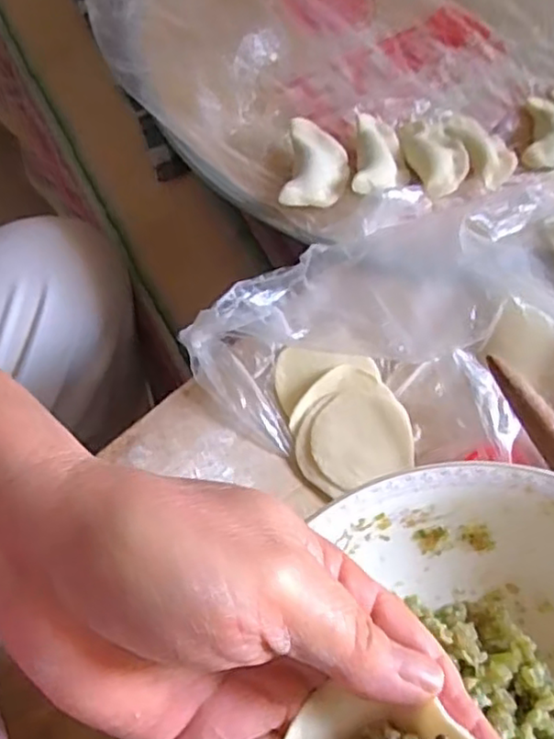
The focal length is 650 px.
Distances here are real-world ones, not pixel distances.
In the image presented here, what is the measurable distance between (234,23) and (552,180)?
213 mm

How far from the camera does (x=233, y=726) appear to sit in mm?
166

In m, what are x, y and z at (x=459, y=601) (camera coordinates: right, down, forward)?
(0.081, 0.107, 0.287)

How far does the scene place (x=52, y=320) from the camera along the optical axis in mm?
451

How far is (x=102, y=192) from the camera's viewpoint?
1.778ft

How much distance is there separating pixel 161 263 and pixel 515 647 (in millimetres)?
409

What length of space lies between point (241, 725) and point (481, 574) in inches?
6.11

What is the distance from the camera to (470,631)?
0.885 feet

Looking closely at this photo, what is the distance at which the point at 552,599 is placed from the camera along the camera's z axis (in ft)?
0.929

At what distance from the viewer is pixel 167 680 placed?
0.162m

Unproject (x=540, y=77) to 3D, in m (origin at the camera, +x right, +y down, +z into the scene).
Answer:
(0.164, -0.176, 0.461)

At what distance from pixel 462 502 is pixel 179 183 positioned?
348 mm

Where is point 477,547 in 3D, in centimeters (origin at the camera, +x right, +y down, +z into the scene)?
(8.6, 8.0, 28.0)

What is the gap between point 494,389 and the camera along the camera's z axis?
32.2 centimetres

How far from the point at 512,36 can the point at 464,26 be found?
0.036 meters

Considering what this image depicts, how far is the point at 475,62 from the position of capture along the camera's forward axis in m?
0.465

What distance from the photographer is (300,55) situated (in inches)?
17.50

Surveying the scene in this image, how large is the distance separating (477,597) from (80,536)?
0.681 ft
